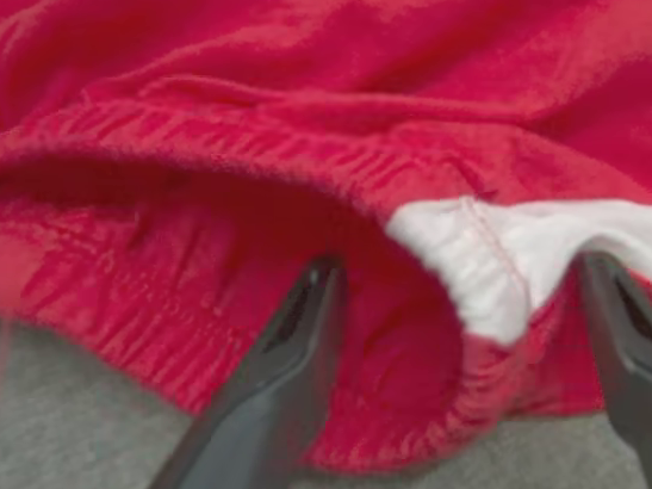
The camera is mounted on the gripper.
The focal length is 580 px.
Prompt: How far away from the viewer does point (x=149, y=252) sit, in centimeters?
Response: Looks like 12.1 cm.

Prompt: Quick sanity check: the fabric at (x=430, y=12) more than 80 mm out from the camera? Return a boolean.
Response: True

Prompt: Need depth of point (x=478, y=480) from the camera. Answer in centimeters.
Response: 10.5 cm or so.

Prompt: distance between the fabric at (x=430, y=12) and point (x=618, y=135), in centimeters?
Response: Straight line: 5.0 cm.

